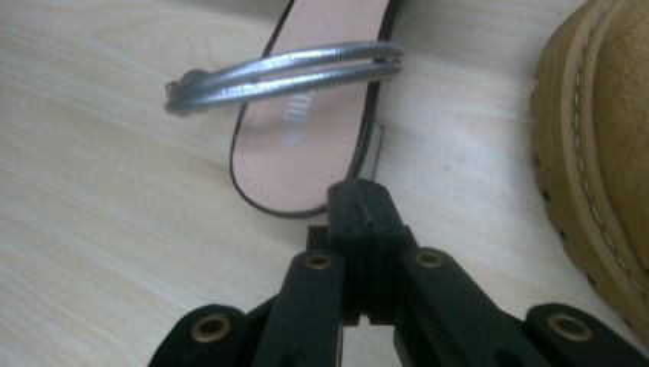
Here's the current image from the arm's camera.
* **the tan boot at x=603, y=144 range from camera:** 11.4cm
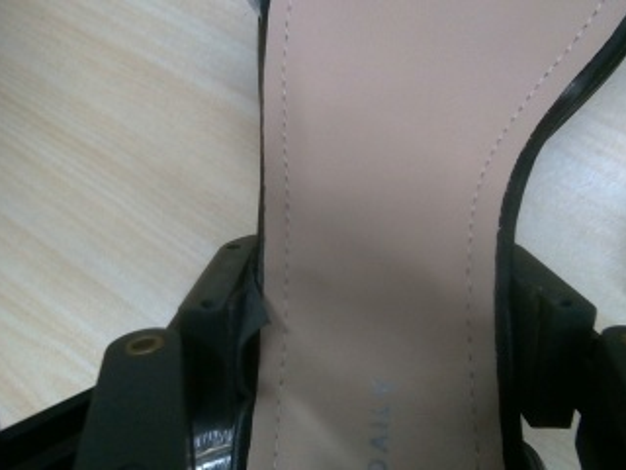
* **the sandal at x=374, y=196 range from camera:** 8.4cm
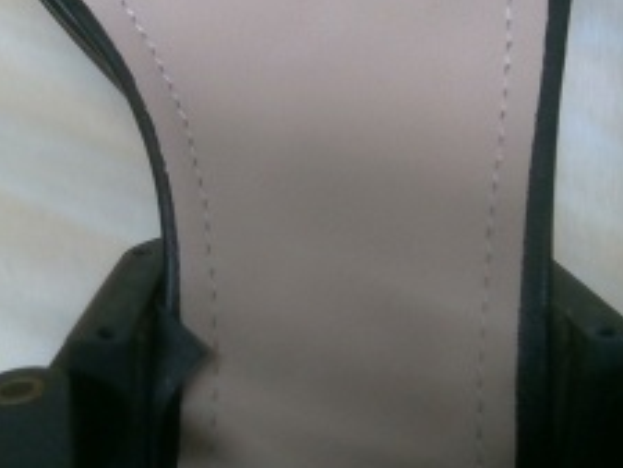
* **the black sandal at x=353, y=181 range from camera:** 7.5cm
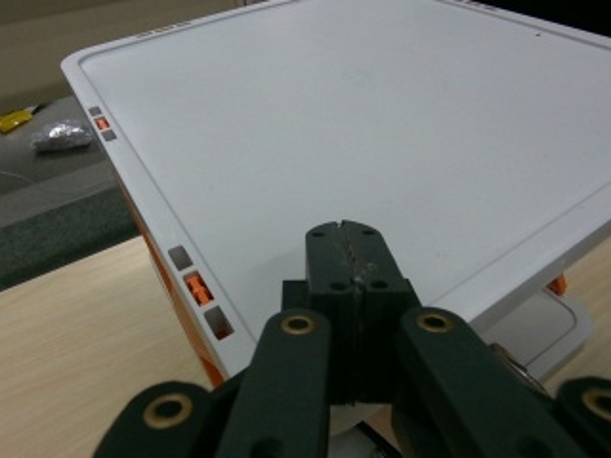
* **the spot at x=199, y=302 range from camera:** 9.7cm
